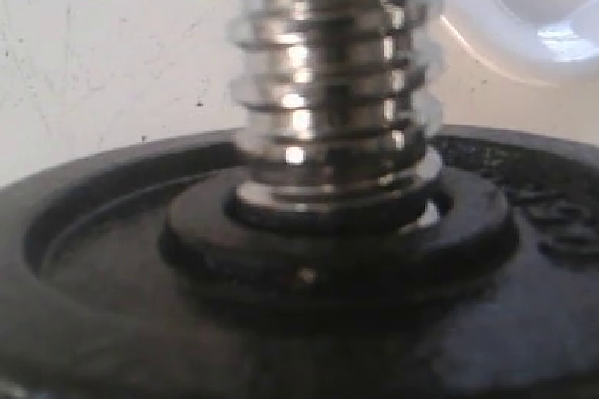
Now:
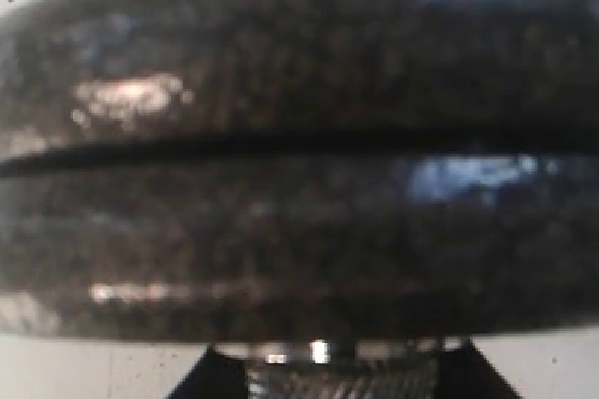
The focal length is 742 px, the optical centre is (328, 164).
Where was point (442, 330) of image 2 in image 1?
on the gripper
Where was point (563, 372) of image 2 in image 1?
hidden
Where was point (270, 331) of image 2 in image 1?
on the gripper
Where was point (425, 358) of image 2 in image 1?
on the gripper
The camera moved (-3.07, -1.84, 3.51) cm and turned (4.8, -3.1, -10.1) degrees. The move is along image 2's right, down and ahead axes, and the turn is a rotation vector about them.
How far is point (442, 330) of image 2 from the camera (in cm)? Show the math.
Same point in image 1: it moves with the camera, so can't triangulate
Estimated depth ≈ 6.1 cm
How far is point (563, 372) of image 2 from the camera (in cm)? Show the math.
Same point in image 1: hidden, so can't triangulate
Estimated depth ≈ 15.5 cm
